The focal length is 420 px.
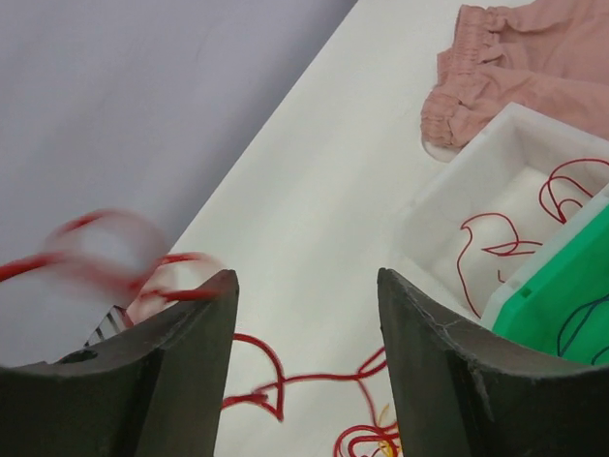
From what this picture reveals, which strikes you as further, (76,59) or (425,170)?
(76,59)

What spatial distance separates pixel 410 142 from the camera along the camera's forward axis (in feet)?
1.664

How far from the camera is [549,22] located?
1.443 ft

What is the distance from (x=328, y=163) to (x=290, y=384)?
0.947ft

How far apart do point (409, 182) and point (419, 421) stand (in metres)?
0.410

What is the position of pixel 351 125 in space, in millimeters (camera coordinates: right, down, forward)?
(66, -143, 578)

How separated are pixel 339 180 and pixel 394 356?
0.438 m

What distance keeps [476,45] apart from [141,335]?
488mm

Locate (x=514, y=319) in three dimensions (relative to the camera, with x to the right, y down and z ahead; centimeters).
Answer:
(14.4, 6.3, 28.3)

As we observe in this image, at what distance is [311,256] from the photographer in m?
0.509

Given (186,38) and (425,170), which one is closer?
(425,170)

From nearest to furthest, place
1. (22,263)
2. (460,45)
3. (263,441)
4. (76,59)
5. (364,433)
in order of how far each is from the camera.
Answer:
1. (364,433)
2. (263,441)
3. (460,45)
4. (76,59)
5. (22,263)

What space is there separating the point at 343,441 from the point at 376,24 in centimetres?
59.3

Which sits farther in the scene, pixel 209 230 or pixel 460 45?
pixel 209 230

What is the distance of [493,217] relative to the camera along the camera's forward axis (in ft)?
1.310

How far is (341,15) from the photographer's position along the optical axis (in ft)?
2.511

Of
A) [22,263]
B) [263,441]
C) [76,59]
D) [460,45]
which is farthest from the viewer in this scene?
[22,263]

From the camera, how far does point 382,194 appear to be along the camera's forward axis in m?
0.493

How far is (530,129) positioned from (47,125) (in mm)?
570

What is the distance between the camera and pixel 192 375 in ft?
0.300

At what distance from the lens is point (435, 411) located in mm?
80

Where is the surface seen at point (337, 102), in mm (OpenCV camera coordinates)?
(49, -188, 621)

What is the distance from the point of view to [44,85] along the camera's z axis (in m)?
0.536
